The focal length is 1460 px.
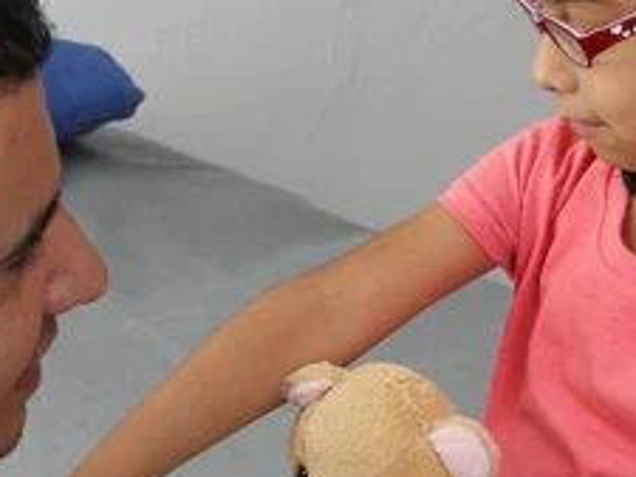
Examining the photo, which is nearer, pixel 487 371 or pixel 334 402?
pixel 334 402

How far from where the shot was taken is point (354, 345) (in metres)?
1.13

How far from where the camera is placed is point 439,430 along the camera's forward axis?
3.00 ft

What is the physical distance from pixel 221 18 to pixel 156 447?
1284 mm

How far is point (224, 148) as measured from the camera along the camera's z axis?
2.35 metres

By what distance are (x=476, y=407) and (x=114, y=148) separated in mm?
837

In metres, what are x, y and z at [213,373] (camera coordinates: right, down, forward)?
(-0.08, 0.10, 1.11)

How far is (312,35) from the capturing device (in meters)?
2.35

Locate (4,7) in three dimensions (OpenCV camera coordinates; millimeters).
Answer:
(-176, -129, 818)

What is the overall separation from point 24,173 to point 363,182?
1687 mm

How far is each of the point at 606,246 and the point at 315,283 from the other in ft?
0.77

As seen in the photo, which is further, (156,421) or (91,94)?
(91,94)

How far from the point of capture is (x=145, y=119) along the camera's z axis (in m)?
2.29

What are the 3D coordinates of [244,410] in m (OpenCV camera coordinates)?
(-0.06, 0.13, 1.12)

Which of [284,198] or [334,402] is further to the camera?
[284,198]

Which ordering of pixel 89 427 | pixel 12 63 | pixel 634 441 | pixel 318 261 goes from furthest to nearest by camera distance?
1. pixel 318 261
2. pixel 89 427
3. pixel 634 441
4. pixel 12 63

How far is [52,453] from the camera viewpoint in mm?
1488

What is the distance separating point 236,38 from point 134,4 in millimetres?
176

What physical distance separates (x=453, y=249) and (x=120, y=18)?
1.21 m

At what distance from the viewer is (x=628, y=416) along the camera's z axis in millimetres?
973

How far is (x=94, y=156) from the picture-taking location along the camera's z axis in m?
2.09

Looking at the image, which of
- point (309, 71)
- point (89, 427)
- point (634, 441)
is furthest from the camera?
point (309, 71)

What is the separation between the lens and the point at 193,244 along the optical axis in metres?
1.87
